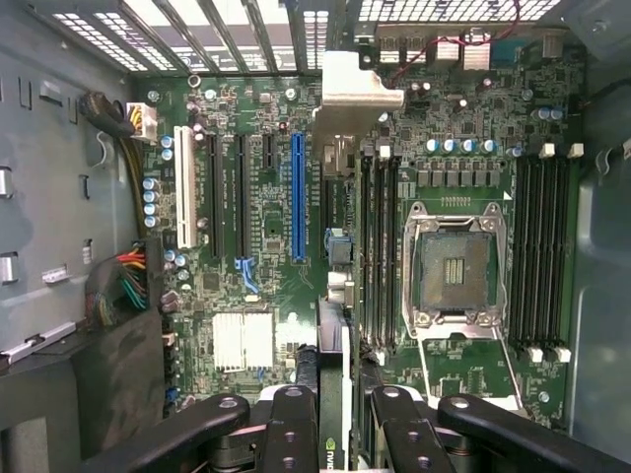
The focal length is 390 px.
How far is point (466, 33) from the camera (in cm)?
24.7
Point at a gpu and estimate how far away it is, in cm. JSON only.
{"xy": [334, 340], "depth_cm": 13.8}
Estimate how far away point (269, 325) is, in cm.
29.2
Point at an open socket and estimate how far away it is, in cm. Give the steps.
Pixel: (453, 269)
Opposite edges: (402, 311), (506, 302)
Span in the image = √((506 - 402)² + (311 - 302)²) = 104 px
Physical span ≈ 7.9 cm
Depth = focal length × physical span / span in the image = 390 × 7.9 / 104 = 29.6 cm
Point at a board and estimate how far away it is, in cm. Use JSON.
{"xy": [257, 267], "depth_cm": 29.2}
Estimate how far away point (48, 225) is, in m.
0.199
